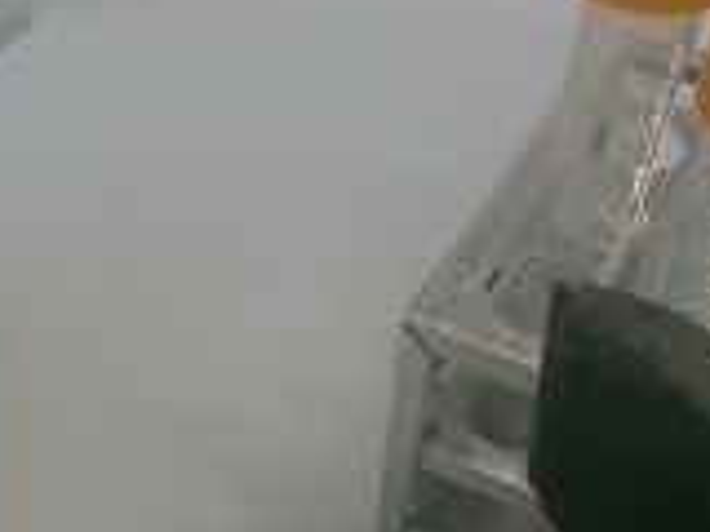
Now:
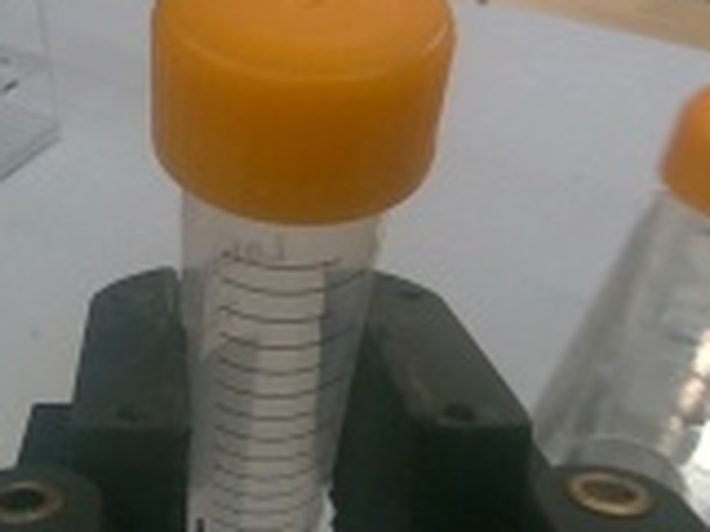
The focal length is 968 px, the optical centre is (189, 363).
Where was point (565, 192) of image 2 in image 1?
[544, 62]
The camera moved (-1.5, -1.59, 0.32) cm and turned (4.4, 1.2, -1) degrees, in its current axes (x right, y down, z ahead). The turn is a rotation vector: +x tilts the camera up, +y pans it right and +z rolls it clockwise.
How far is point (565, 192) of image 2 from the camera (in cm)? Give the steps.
Match in image 1: (544, 62)
Lens distortion: small
Corrected for the turn = (544, 62) rotated by (-4.4, -1.2, 1) degrees = (519, 149)
Shift in x = 519 - 565 = -46 px
Pixels from centre = 519 - 189 = 330 px
Depth = (focal length × move right - pixels from centre × move ahead) / shift = (968 × (-1.5) - 330 × 0.32) / (-46) = (-1452 - 105.6) / (-46) = -1557.6 / (-46) = 33.9 cm
